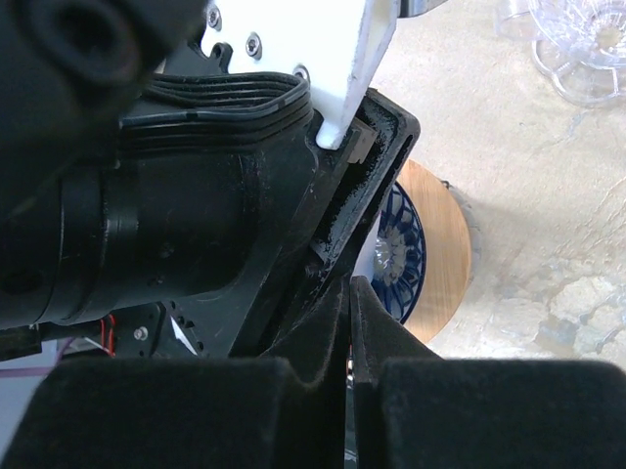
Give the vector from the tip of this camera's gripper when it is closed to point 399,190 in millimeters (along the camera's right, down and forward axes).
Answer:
(24, -37, 31)

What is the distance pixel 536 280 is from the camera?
29.0 centimetres

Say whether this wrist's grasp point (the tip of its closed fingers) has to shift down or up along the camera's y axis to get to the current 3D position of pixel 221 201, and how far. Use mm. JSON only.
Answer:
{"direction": "up", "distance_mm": 25}

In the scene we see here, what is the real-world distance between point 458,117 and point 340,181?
24.3 cm

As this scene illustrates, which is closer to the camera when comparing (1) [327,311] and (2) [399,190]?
(1) [327,311]

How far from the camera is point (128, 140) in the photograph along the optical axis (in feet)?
0.286

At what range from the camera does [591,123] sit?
0.912 feet

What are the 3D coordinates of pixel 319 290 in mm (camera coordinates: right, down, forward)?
(2, 17, 127)

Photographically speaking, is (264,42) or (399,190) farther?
(399,190)

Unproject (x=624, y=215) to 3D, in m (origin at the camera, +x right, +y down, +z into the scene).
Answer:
(0.211, -0.013, 0.266)

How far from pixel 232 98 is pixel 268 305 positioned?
0.055 metres

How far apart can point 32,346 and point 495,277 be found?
15.75 inches

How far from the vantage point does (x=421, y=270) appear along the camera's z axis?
0.175 metres

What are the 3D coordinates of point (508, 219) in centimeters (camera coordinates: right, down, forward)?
(14.4, -1.1, 30.1)

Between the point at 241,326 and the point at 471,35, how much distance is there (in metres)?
0.304

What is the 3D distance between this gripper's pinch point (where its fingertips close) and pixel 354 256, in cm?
2.6

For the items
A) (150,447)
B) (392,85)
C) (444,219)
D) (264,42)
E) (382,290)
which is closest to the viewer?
(150,447)

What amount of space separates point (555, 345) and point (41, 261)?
1.009 ft

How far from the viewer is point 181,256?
10.2 cm

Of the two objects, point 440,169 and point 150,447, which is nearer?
point 150,447

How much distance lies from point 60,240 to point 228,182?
3.8 cm

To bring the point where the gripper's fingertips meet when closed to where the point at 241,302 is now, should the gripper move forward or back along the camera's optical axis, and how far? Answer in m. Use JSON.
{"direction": "back", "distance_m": 0.030}

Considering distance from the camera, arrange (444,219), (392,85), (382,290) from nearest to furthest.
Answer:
(382,290) → (444,219) → (392,85)

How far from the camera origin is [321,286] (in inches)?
4.97

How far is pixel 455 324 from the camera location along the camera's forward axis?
1.035 feet

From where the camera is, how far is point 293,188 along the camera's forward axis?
10.3cm

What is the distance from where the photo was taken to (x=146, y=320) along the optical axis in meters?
0.448
